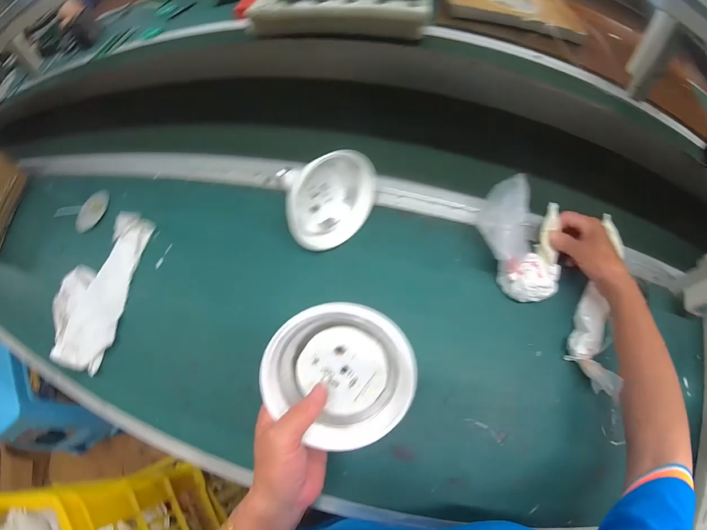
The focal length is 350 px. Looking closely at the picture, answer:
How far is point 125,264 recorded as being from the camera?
43.7 centimetres

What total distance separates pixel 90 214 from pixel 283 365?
0.47m

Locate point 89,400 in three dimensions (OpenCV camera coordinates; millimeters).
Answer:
(-383, 186, 364)

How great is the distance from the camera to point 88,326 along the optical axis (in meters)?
0.39

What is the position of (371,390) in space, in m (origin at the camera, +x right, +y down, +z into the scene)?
(0.016, 0.107, 0.284)

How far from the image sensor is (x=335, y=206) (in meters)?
0.43

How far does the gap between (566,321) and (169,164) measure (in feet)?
2.07

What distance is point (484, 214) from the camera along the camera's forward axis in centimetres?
37.6

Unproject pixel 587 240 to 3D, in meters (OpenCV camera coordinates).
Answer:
(0.280, -0.036, 0.346)

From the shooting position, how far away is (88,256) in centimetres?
44.5

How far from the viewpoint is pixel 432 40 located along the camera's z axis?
54.8cm

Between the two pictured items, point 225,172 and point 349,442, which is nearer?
point 349,442

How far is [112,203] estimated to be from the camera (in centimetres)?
48.4

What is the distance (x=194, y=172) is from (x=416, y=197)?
1.099ft

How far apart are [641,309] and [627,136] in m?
0.48

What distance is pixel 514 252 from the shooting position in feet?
1.16

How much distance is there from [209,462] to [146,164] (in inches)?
18.85

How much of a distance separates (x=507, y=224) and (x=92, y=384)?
1.933 feet

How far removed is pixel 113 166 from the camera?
505 mm
